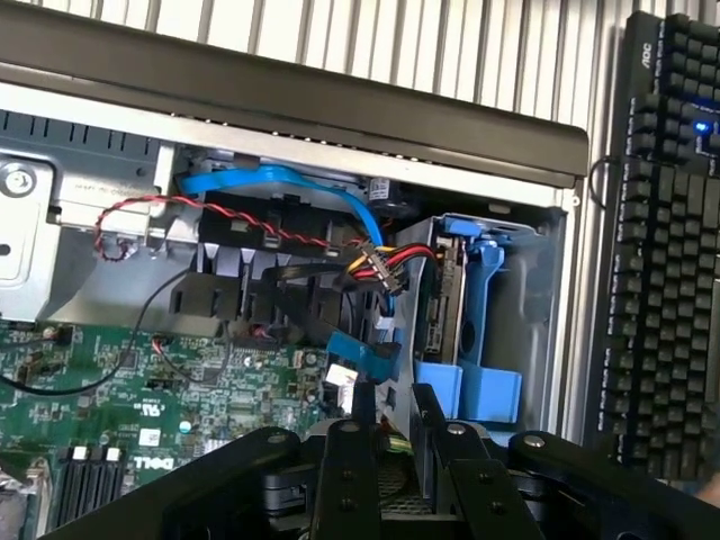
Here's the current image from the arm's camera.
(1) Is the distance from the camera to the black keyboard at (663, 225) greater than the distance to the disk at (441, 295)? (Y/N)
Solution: Y
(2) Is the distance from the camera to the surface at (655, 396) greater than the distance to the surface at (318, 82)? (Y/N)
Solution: Y
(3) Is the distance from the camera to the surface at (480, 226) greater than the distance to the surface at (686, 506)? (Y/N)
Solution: Y
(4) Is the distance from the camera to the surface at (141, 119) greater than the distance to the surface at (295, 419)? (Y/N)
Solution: N
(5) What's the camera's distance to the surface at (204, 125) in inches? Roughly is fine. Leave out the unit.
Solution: 7
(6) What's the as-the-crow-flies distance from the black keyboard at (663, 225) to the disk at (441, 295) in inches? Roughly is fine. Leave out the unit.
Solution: 12
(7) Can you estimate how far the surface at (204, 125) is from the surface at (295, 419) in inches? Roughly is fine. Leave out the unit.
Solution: 9
